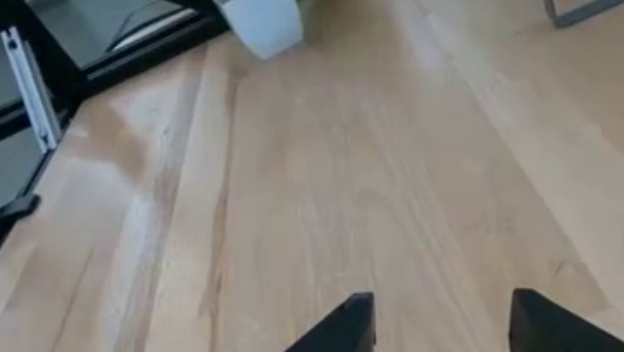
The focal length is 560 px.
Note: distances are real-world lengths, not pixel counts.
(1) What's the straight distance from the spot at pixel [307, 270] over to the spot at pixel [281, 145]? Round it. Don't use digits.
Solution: fifteen centimetres
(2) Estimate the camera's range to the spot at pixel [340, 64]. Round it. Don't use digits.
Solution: fifty centimetres
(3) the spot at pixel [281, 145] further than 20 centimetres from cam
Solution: yes
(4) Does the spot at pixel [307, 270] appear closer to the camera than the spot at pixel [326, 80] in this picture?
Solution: yes
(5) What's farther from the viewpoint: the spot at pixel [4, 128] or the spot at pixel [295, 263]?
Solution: the spot at pixel [4, 128]
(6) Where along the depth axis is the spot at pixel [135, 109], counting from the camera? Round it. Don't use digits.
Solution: sixty-five centimetres
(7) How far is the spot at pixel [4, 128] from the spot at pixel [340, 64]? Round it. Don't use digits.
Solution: fifty-one centimetres
